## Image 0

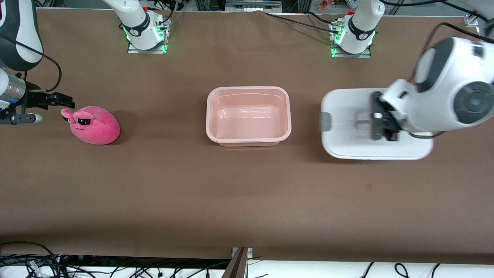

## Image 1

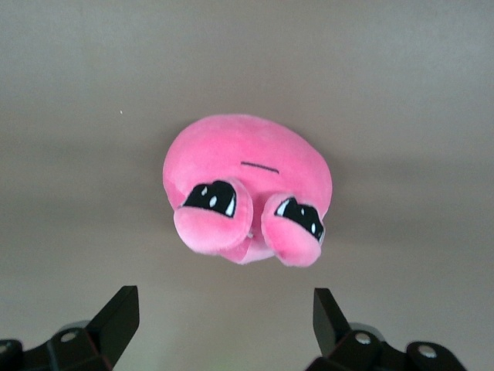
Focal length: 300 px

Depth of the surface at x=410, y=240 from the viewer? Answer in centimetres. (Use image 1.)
43.0 centimetres

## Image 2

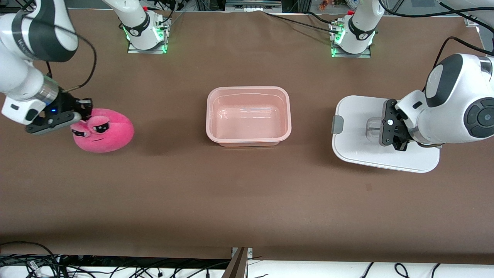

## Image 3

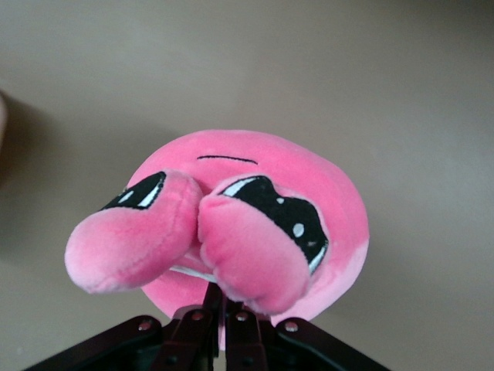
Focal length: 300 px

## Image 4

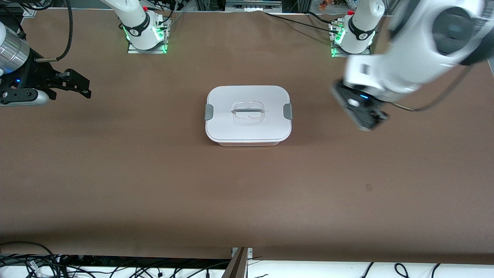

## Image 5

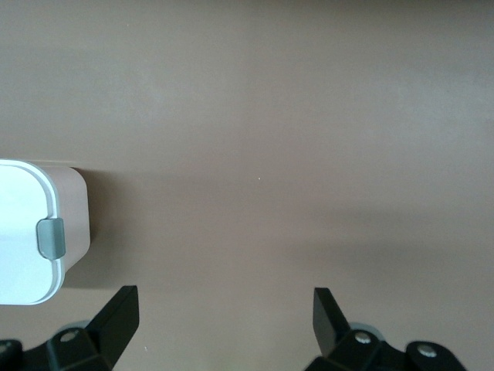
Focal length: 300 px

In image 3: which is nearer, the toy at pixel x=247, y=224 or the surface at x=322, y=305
the toy at pixel x=247, y=224

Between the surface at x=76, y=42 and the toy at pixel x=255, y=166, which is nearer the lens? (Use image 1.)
the toy at pixel x=255, y=166

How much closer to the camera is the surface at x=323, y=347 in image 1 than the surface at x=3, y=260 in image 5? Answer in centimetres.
33.5 centimetres

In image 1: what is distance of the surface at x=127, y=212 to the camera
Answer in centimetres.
42.3 centimetres

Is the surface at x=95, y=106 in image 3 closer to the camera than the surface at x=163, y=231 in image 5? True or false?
true

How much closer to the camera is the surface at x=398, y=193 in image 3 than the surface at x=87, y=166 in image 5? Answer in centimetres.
15.9 centimetres

